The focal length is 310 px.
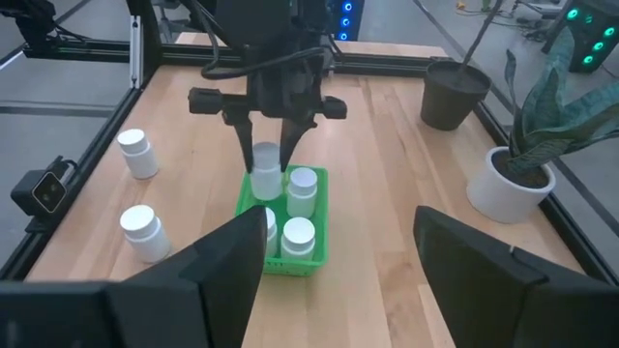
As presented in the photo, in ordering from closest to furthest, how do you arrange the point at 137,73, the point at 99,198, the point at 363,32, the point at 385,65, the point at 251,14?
1. the point at 251,14
2. the point at 99,198
3. the point at 137,73
4. the point at 385,65
5. the point at 363,32

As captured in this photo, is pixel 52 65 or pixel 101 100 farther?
pixel 52 65

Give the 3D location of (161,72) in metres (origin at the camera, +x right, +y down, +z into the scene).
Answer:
(-0.337, -0.230, 0.712)

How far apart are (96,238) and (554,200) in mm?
675

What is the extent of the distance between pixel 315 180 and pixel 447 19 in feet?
12.833

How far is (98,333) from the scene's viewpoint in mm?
36

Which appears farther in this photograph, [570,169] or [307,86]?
[570,169]

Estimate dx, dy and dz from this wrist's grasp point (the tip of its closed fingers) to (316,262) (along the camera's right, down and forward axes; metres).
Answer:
(-0.002, 0.084, 0.250)

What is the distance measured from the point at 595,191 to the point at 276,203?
2.093m

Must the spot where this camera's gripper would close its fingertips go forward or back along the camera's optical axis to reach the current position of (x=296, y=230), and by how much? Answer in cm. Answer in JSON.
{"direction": "forward", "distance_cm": 24.7}

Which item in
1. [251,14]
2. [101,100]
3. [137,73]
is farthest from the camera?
[101,100]

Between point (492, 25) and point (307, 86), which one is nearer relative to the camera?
point (307, 86)

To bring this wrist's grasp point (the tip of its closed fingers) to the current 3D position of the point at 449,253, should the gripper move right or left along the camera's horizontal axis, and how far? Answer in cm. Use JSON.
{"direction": "right", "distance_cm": 2.6}

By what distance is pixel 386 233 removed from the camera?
448 mm

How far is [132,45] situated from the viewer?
2.143 feet

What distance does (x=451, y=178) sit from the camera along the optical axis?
0.537m

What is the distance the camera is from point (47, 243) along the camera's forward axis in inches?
15.86

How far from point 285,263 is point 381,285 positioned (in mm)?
130

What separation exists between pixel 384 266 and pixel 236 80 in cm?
51.5

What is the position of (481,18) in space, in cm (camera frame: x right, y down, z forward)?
(200.1, -179.4, 362.1)

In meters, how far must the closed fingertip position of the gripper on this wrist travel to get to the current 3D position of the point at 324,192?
0.324

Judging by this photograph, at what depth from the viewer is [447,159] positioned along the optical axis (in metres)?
0.569

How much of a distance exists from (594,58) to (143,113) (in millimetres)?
3611

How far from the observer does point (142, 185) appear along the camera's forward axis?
0.479 metres

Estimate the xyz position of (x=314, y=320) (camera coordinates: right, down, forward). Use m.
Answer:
(0.007, 0.169, 0.358)

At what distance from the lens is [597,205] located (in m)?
1.670

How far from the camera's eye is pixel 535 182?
44.2cm
